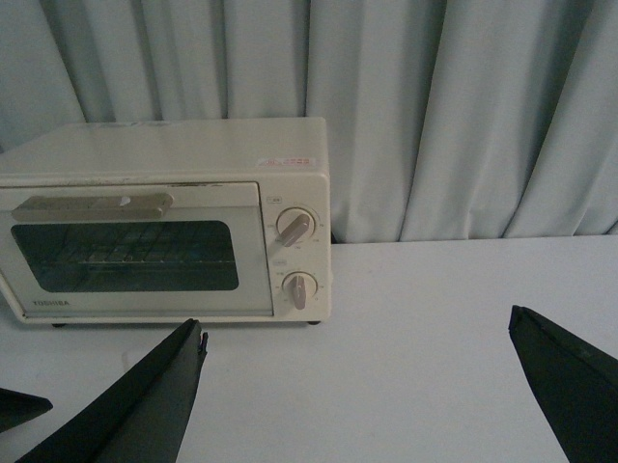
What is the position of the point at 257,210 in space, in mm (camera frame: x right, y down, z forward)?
(-47, -23, 351)

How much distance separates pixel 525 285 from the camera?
0.511 meters

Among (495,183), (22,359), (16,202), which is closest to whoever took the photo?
(16,202)

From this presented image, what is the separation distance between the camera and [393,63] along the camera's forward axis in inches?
17.90

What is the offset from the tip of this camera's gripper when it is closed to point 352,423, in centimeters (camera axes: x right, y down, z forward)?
(3.2, 14.9, 24.8)

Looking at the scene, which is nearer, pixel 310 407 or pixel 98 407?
pixel 98 407

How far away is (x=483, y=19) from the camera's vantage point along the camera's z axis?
42.3 centimetres

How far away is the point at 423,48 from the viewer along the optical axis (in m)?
0.450

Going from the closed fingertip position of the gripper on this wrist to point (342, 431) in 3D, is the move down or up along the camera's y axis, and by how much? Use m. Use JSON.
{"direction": "down", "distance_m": 0.153}

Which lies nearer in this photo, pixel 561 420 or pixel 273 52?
pixel 561 420

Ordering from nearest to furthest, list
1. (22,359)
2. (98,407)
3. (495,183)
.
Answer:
1. (98,407)
2. (22,359)
3. (495,183)

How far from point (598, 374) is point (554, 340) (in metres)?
0.011

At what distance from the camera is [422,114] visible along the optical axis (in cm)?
49.5

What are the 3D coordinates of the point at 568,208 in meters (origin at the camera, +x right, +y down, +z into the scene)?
(0.387, -0.041, 0.570)

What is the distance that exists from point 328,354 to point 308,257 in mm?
118

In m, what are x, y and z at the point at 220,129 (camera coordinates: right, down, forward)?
(-0.105, -0.127, 0.456)

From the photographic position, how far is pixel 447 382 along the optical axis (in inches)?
15.09

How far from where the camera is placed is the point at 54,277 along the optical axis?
0.406 m

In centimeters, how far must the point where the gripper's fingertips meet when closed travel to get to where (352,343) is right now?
34.6

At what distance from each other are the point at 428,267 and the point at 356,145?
201 millimetres

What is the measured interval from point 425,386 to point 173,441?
34.6cm

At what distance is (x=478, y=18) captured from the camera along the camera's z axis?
1.382ft

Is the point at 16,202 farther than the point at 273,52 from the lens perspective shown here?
No

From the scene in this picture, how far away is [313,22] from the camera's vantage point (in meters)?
0.423

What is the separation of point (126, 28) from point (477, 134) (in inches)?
17.68

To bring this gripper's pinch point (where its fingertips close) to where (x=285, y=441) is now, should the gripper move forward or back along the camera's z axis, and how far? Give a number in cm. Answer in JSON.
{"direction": "forward", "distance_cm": 23.5}

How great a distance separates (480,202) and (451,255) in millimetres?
89
